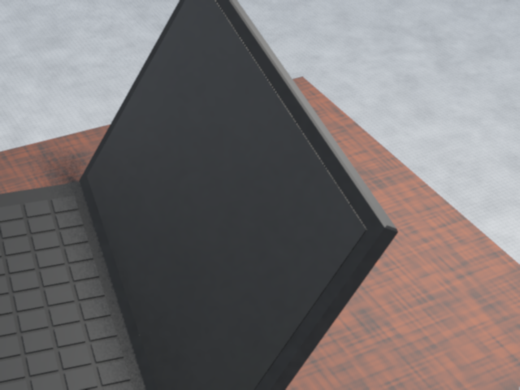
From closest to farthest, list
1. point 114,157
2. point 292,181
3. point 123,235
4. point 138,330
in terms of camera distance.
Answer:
point 292,181, point 138,330, point 123,235, point 114,157

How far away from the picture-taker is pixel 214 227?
58.0 centimetres

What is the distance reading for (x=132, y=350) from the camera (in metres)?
0.62

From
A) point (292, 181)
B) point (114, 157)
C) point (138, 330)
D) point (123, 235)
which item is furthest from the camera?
point (114, 157)

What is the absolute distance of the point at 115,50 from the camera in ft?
7.31

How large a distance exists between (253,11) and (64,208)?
68.10 inches

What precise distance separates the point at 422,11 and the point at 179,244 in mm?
1920

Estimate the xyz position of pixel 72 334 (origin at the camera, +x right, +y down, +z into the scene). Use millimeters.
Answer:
(-112, 83, 626)

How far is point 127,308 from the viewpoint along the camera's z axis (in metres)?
0.64

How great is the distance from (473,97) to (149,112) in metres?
1.51

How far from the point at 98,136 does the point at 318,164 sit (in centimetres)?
35.4

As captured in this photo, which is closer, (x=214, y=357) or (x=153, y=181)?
(x=214, y=357)

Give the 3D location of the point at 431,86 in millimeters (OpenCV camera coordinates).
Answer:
(350, -222, 2139)

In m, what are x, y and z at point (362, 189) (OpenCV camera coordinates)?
(0.047, -0.002, 0.481)

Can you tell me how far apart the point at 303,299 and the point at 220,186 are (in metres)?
0.12

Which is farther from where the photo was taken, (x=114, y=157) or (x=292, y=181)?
(x=114, y=157)

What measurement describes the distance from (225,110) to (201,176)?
1.59 inches

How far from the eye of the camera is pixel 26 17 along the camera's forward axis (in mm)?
2345

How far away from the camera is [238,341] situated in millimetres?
528

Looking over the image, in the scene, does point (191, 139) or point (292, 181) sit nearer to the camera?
point (292, 181)

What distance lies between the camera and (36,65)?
7.108 feet

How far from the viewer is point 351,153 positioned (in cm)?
82.0

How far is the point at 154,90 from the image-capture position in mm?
694
